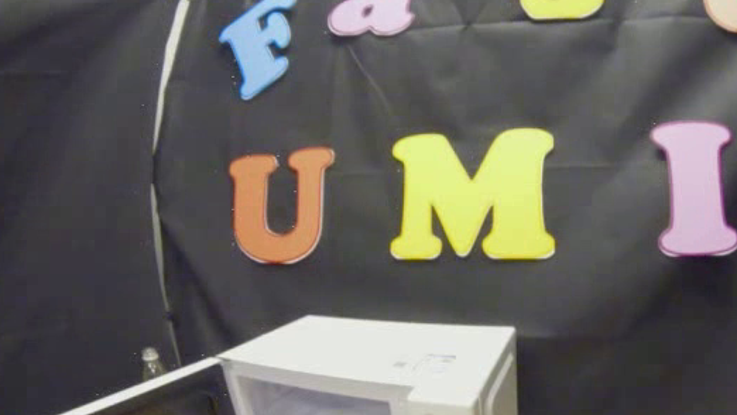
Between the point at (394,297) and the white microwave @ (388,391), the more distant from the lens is the point at (394,297).
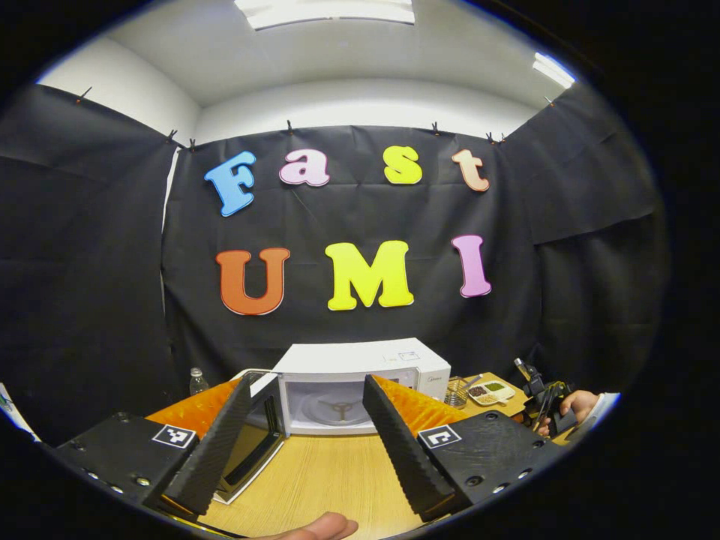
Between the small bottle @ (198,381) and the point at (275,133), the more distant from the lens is the point at (275,133).
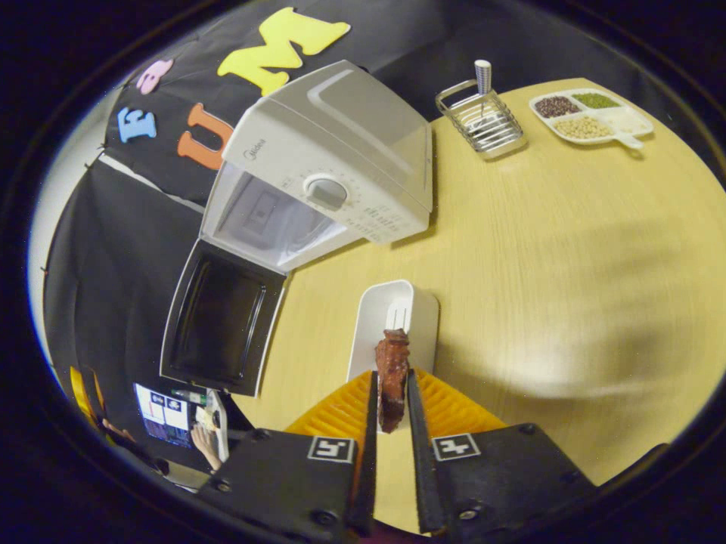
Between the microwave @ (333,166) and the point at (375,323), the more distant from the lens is the point at (375,323).
